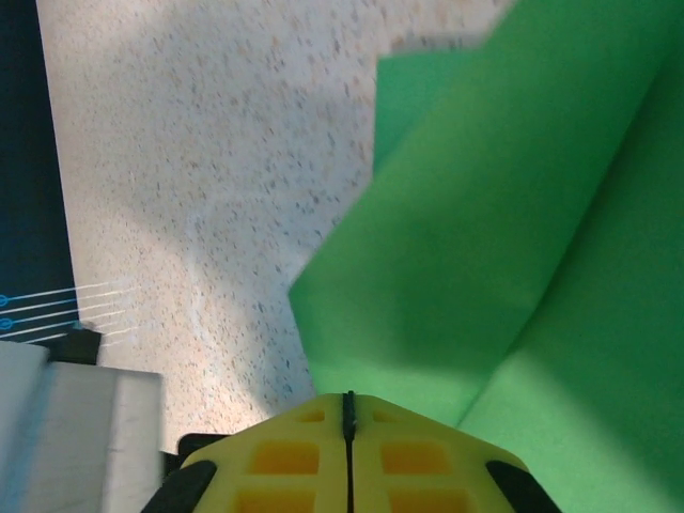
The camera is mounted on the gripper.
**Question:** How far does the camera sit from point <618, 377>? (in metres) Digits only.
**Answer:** 0.084

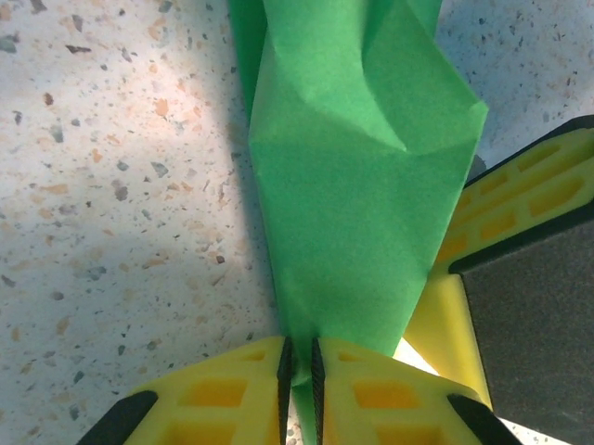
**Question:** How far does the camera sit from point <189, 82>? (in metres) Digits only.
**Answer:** 0.083

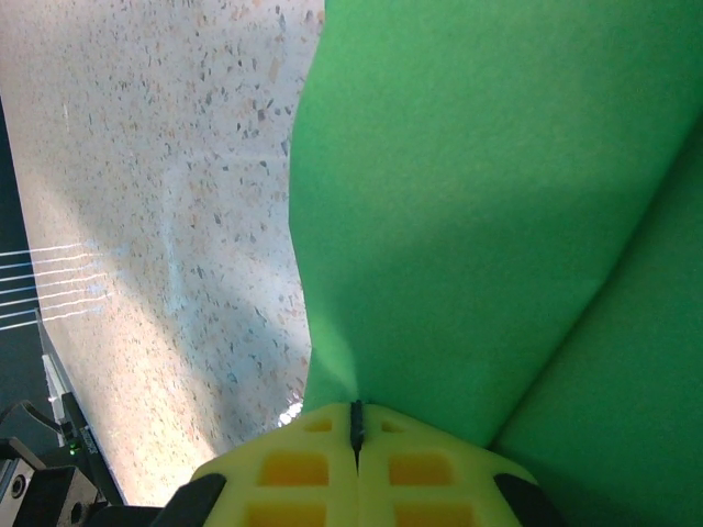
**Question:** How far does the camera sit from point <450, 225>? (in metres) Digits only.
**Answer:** 0.067

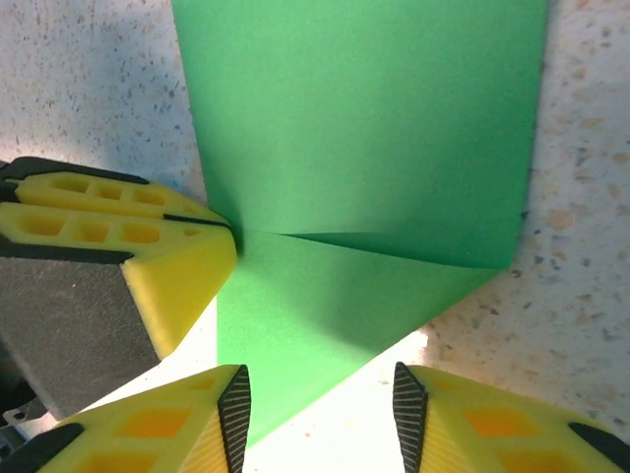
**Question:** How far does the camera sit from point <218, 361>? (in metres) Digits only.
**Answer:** 0.154

